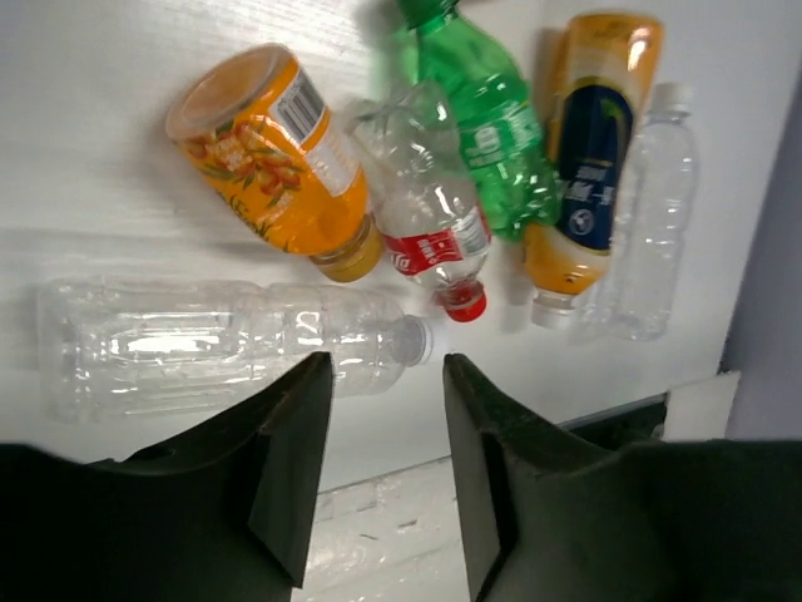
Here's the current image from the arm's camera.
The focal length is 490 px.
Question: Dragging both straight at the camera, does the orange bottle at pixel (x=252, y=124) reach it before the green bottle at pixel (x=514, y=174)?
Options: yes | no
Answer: yes

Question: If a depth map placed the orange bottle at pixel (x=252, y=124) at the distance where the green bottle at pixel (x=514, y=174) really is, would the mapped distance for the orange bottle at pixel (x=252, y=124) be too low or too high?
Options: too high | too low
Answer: too high

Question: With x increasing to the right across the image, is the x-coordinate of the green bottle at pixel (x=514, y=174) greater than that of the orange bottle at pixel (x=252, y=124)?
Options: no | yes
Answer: yes

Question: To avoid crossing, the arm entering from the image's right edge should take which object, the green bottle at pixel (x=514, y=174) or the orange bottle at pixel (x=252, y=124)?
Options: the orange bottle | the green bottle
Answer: the green bottle

